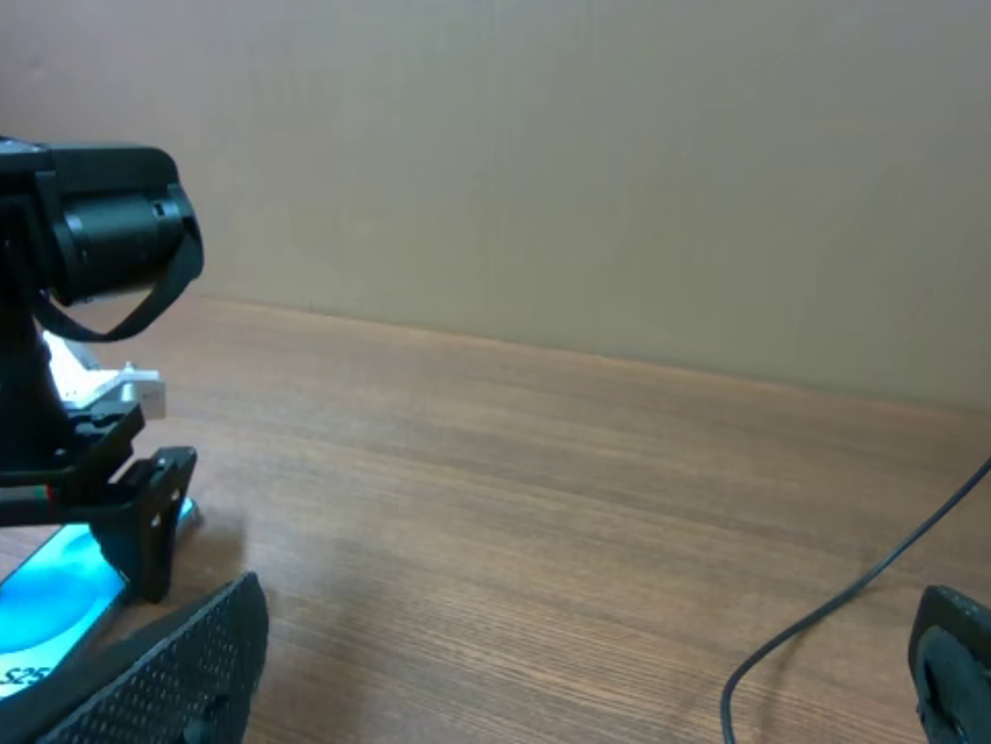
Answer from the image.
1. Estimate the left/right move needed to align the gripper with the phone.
262 millimeters left or so.
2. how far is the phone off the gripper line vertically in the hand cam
About 164 millimeters down.
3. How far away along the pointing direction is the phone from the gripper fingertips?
146 millimeters more.
